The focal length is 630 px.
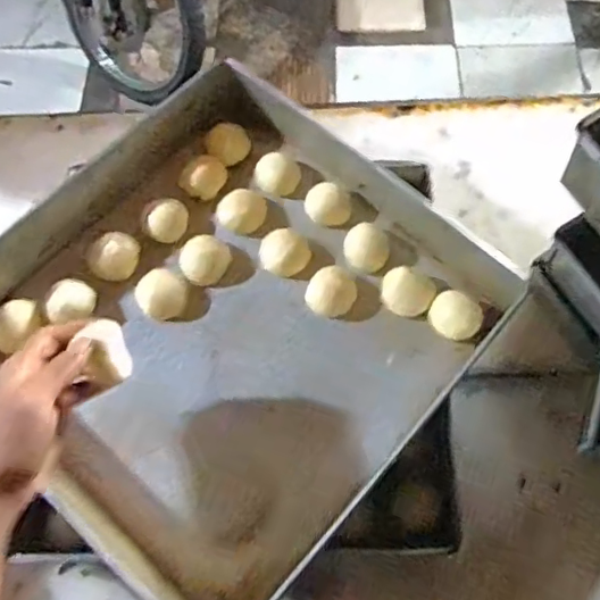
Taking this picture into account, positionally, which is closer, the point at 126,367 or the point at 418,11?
the point at 126,367

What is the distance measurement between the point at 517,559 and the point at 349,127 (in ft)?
1.758

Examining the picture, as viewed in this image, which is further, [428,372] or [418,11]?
[418,11]

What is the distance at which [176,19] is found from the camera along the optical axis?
1.813 metres

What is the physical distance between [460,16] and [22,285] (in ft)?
6.047

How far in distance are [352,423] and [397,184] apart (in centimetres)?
25.2

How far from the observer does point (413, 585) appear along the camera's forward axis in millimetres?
626

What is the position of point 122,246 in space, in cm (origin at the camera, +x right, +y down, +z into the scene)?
(-18.0, -5.6, 66.2)

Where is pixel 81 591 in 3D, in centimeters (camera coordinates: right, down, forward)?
(-20.8, 27.9, 64.5)

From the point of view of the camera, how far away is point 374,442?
60.8cm

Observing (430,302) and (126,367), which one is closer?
(126,367)

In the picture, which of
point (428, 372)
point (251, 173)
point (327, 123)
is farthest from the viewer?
point (327, 123)

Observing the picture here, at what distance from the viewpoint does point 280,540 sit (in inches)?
22.98

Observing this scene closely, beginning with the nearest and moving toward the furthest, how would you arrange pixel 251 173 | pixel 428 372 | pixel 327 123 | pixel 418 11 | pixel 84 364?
pixel 84 364, pixel 428 372, pixel 251 173, pixel 327 123, pixel 418 11

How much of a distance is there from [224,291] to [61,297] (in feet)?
0.508

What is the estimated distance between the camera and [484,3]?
6.689 ft

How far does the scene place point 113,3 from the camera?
1.794 meters

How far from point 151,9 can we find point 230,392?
1.527 meters

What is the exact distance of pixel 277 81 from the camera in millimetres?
1969

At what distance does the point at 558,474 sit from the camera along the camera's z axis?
627 mm

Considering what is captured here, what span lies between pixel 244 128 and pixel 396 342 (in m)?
0.295

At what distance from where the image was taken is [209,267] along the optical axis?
2.192 ft

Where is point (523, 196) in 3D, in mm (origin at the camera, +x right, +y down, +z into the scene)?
(277, -129, 761)
